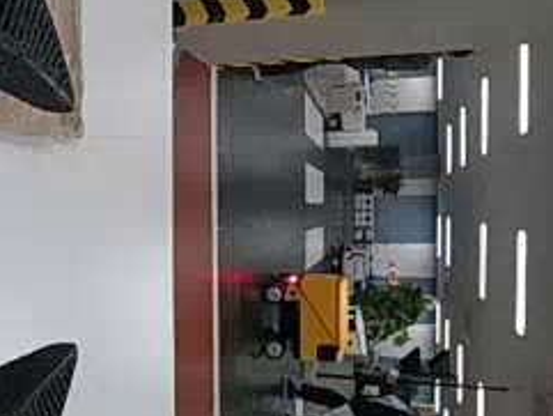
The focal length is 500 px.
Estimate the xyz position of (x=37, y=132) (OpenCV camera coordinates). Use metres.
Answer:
(-0.174, -0.055, 0.361)

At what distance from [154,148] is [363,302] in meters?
9.05

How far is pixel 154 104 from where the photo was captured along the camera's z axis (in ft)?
1.81

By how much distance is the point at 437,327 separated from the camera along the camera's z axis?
11.59m

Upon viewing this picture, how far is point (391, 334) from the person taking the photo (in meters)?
8.98

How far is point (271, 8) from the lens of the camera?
2.20 metres

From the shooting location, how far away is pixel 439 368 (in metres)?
6.42

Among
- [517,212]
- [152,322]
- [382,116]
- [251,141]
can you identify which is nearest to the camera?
[152,322]

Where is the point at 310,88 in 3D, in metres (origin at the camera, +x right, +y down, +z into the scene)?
(0.498, -1.722, 7.278)

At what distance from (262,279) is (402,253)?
26.365ft

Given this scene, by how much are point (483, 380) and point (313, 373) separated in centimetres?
322.7

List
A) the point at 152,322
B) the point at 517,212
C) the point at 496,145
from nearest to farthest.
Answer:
1. the point at 152,322
2. the point at 517,212
3. the point at 496,145

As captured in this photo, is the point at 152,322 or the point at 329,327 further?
the point at 329,327

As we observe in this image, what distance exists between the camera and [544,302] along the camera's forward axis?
5.27 m

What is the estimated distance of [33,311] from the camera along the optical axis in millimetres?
359

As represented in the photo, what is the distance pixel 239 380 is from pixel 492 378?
5395 millimetres

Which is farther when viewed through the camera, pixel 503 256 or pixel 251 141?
pixel 503 256

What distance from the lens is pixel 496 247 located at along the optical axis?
7.42 metres

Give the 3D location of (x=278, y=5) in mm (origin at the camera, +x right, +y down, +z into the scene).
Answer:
(10, -874, 2185)

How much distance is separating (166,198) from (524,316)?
6.37 m

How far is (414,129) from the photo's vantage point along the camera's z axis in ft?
36.59

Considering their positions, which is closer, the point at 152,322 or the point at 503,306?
the point at 152,322

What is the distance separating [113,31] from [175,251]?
2196mm
